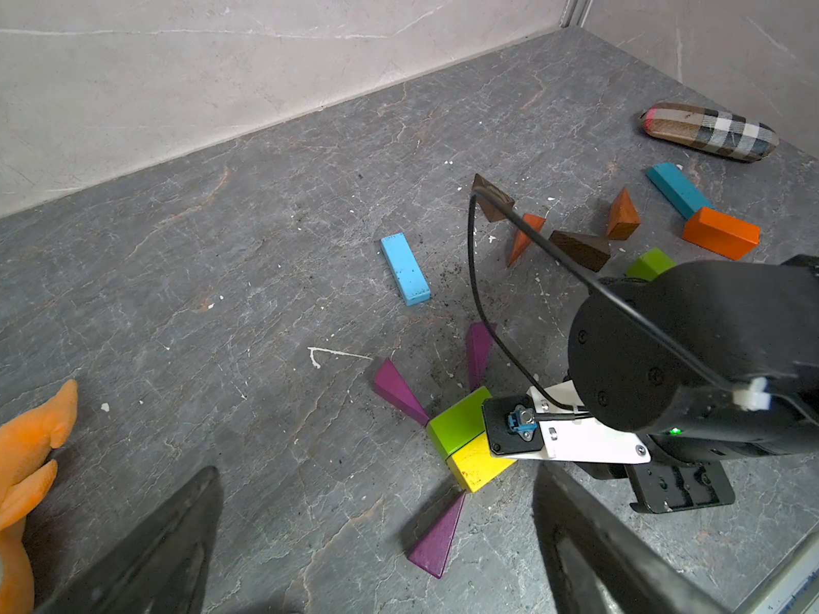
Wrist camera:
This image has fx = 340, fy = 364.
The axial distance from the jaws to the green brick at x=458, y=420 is 6.0 in.
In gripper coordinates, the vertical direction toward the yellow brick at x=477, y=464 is down.
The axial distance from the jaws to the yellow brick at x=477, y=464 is 4.9 in.
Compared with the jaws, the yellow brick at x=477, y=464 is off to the right.
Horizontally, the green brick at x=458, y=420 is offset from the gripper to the right.
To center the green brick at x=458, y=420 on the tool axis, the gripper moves 2.7 in to the right and 5.2 in down.
